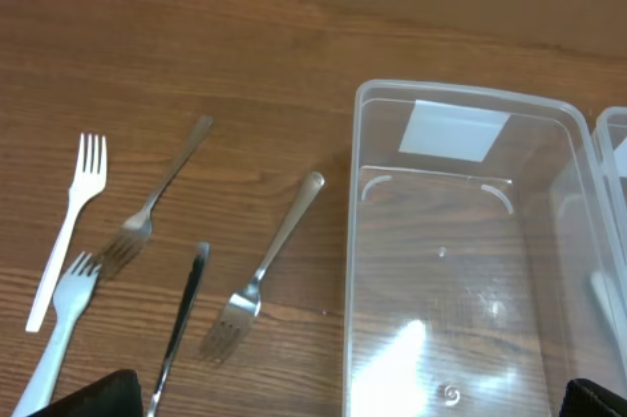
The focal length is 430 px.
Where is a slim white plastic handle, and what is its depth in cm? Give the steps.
Pixel: (64, 238)
Edges: (31, 331), (76, 200)
Size in pixels = √((76 - 31)² + (331 - 200)²) = 139 px
Actual size ≈ 11.1 cm
Depth = focal length × actual size / size in pixels = 430 × 11.1 / 139 = 34.3 cm
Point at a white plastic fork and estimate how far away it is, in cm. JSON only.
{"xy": [90, 170], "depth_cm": 37.8}
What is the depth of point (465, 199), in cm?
41.4
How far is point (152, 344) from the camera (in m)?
0.321
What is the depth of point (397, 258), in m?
0.379
